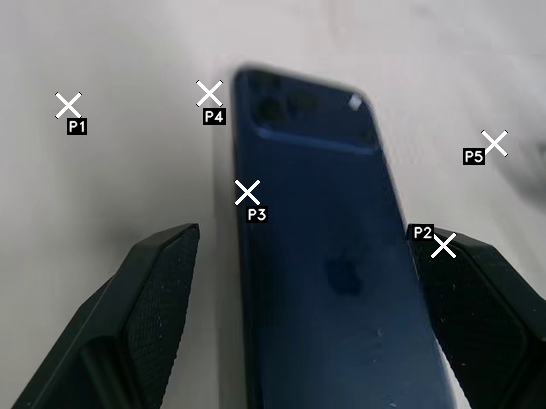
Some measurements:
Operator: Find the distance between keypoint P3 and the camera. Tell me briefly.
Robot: Close to 129 mm.
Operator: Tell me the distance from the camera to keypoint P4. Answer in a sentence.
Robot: The camera is 151 mm from keypoint P4.
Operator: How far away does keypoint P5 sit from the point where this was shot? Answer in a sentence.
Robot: Keypoint P5 sits about 228 mm away.
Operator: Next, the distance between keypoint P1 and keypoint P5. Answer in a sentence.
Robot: It's about 251 mm.
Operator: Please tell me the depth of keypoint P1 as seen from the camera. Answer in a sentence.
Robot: Its depth is about 126 mm.
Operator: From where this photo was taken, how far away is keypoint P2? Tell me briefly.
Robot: Maybe 82 mm.
